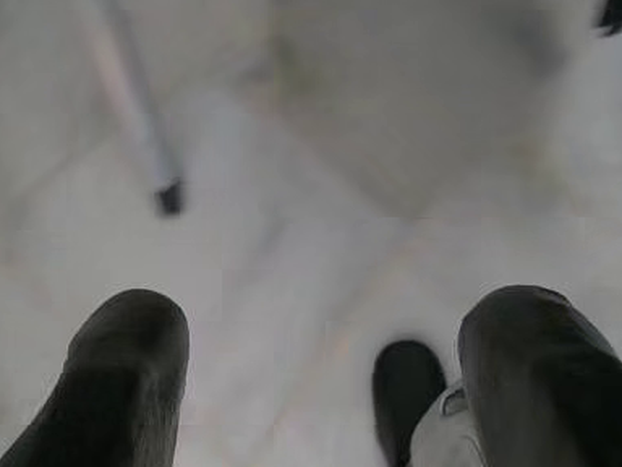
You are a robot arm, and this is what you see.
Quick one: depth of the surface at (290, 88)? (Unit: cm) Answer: roughly 61.4 cm
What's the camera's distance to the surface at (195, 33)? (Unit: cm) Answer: roughly 62.7 cm
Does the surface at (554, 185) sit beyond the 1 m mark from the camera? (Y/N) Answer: N
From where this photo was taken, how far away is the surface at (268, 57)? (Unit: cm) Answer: roughly 61.9 cm
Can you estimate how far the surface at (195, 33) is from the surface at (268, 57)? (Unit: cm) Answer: roughly 7.5 cm
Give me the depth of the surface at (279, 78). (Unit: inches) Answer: roughly 24.2 in
